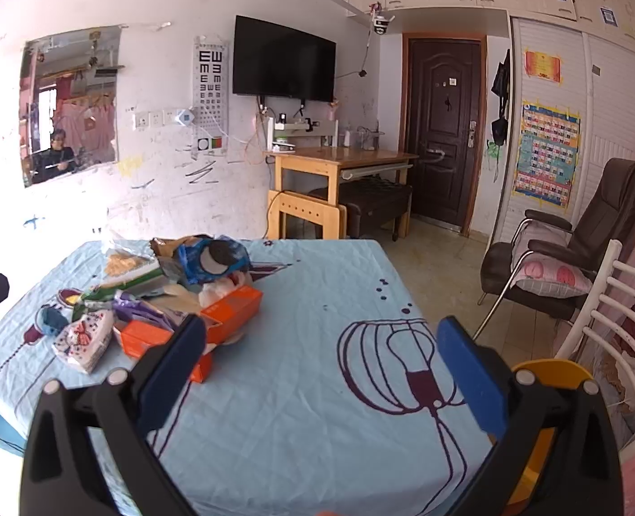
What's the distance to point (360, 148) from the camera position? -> About 82.7 in.
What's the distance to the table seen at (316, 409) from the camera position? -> About 7.4 in.
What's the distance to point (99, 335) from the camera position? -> About 7.9 in.
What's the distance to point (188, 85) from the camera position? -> About 48.5 in.
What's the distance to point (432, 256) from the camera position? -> About 82.4 in.
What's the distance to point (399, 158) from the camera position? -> About 76.9 in.
